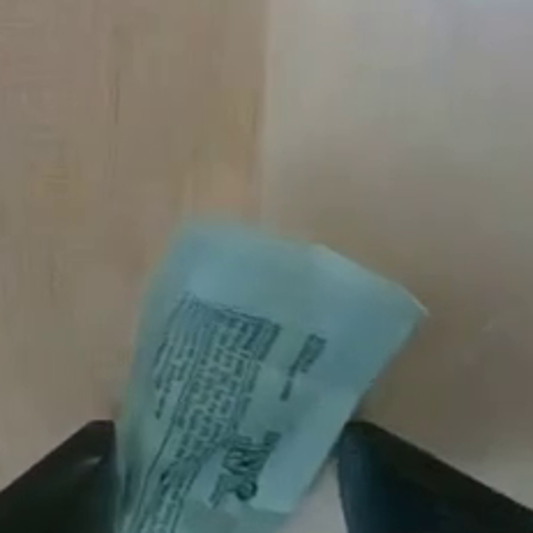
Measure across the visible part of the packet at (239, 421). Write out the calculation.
Actual size ≈ 3.2 cm
Edges: (134, 353), (318, 472)
Size in the image = √((318 - 134)² + (472 - 353)²) = 219 px
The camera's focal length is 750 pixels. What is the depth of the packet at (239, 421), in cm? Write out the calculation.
Distance from the camera = focal length × actual size / size in the image = 750 × 3.2 / 219 = 11.0 cm
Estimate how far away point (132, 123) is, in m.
0.094
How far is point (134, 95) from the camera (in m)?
0.092
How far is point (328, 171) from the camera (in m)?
0.094
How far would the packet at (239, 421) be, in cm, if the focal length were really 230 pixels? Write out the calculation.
Distance from the camera = focal length × actual size / size in the image = 230 × 3.2 / 219 = 3.4 cm
